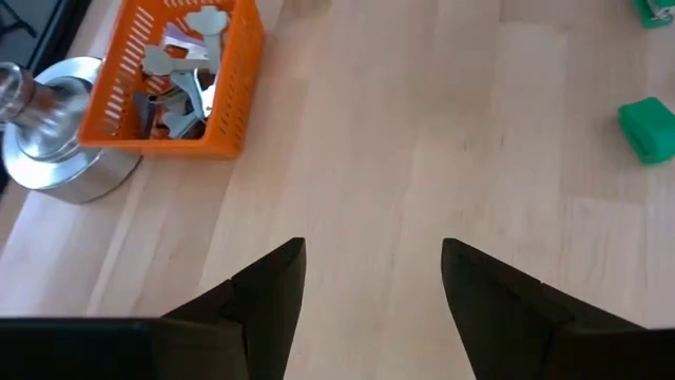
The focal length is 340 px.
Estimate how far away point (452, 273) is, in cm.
9.6
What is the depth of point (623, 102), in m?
0.227
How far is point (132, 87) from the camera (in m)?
0.283
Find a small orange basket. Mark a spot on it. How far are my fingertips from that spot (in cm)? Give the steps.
Where the fingertips would meet: at (372, 253), depth ≈ 11.0 cm
Small orange basket: at (111, 122), depth ≈ 26.7 cm
Forward = object depth - fingertip depth = 26.7 - 11.0 = 15.7 cm
Right of the fingertips ≈ -19.1 cm
Down from the fingertips ≈ -7.5 cm
Distance = √(forward² + right² + down²) = √(15.7² + (-19.1)² + (-7.5)²) = 25.8 cm
